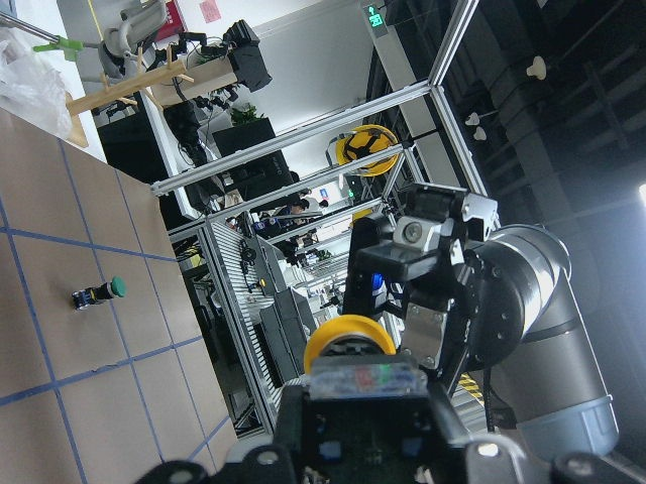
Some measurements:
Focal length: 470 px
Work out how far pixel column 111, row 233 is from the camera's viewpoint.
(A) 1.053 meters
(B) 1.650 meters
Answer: A
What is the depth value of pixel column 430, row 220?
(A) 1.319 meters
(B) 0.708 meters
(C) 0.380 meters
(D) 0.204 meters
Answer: D
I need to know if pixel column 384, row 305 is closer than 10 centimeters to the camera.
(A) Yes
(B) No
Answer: B
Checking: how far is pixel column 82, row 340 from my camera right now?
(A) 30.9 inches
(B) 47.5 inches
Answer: A
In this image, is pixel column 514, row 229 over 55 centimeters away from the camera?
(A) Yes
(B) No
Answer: B
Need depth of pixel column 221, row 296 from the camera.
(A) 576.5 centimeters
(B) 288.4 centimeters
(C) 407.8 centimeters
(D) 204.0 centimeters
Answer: D
